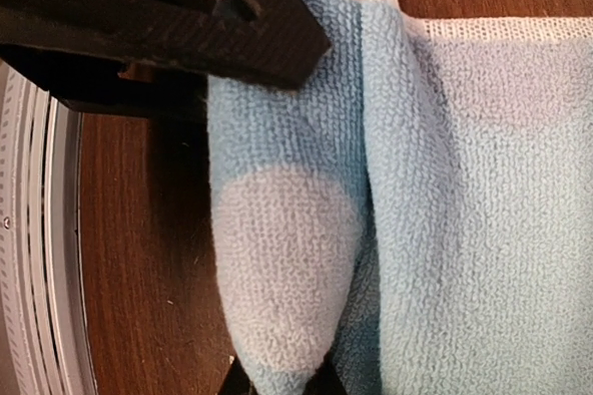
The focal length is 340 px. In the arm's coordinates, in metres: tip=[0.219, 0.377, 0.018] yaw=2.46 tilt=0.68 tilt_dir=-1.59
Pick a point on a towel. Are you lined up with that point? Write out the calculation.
Towel: pixel (403, 204)
Where the gripper would land if it went straight down: (295, 339)
Offset right in the picture ≈ 0.035 m
Offset up in the picture ≈ 0.044 m
Picture right, in the arm's axes = (cos(yaw), sin(yaw)) = (cos(2.46), sin(2.46)) = (-0.777, 0.630)
Picture up, in the arm's axes = (-sin(yaw), cos(yaw)) = (-0.630, -0.777)
Move = offset right · picture right + offset up · picture up = 0.035 · (-0.777, 0.630) + 0.044 · (-0.630, -0.777) = (-0.055, -0.012) m
New position = tip + move = (0.219, 0.377) + (-0.055, -0.012) = (0.164, 0.365) m
Length of the move = √((-0.055)² + (-0.012)²) = 0.056 m
Lined up (within 0.02 m)? 0.056 ≥ 0.02, so no
